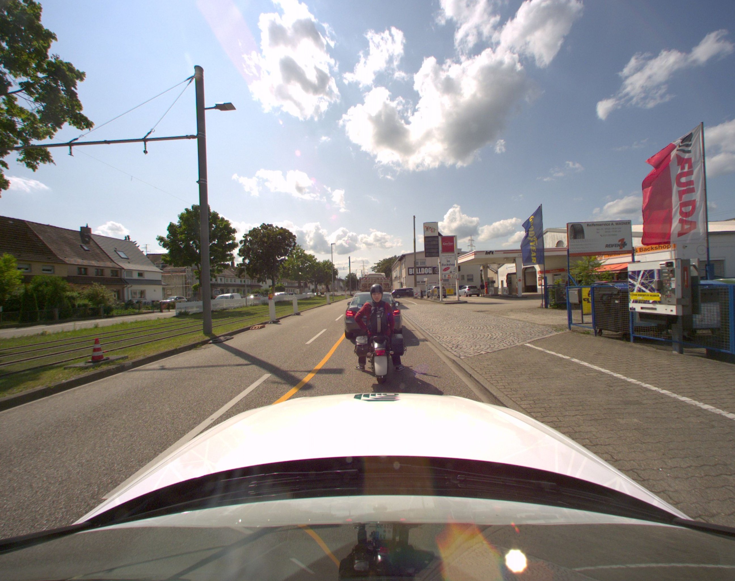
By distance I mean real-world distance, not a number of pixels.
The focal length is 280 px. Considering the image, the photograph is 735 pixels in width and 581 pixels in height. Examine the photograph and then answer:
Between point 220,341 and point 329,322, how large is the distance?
506cm

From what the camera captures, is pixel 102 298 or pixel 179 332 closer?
pixel 179 332

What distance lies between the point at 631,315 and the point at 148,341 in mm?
14051

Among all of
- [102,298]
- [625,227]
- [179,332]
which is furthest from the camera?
[102,298]

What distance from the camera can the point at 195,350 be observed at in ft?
26.6

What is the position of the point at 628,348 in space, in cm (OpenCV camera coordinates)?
(522, 121, 562)

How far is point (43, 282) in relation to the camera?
72.8 feet

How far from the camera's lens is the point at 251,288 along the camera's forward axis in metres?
74.6

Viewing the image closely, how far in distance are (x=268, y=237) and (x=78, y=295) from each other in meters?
20.8

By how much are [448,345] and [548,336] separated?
2.87m

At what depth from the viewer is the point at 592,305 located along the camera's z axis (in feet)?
24.1

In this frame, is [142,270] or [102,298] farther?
[142,270]

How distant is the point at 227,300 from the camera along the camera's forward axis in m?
27.9

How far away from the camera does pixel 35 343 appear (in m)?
10.3

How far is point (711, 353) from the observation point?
4.92 metres

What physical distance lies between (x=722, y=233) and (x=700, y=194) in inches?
768

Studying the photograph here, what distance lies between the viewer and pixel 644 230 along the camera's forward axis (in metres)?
9.11

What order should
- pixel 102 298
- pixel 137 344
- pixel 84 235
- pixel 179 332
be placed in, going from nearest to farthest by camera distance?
1. pixel 137 344
2. pixel 179 332
3. pixel 102 298
4. pixel 84 235

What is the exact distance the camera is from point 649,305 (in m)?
5.50

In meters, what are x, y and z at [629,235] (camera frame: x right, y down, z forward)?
(7.69, -1.57, 8.25)

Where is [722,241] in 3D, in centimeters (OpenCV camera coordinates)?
(2588, -343, 2034)

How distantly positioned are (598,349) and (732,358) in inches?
69.1

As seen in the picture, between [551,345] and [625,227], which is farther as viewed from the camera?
[625,227]
